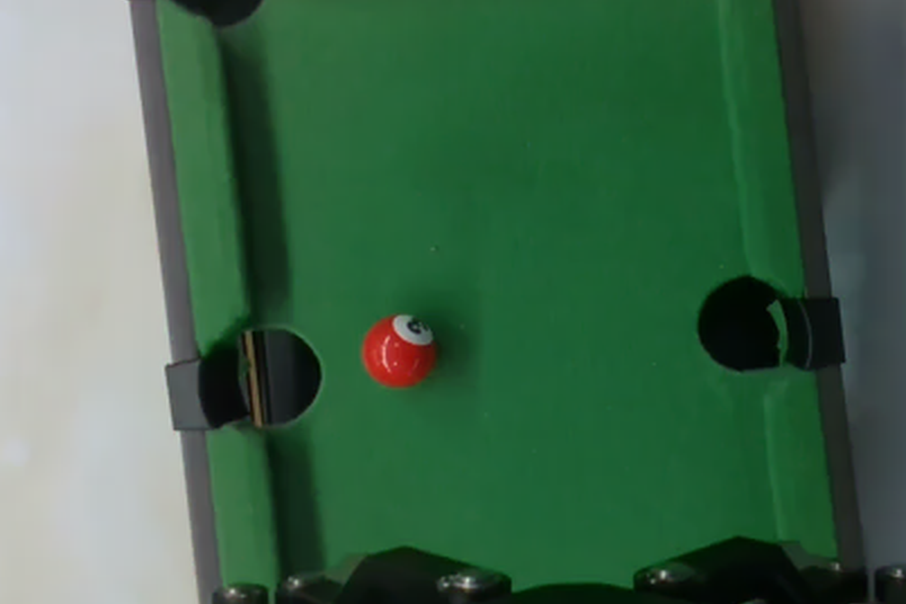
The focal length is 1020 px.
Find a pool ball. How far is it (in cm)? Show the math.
Position in the image: (400, 352)
Opposite edges: (363, 351), (433, 351)
Size in pixels = 433 - 363 = 70 px
Real size: about 2.4 cm
Depth = focal length * real size / size in pixels = 1020 * 2.4 / 70 = 35.0 cm
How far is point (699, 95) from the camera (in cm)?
36.7
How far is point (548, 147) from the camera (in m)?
0.367
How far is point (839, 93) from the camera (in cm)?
42.5
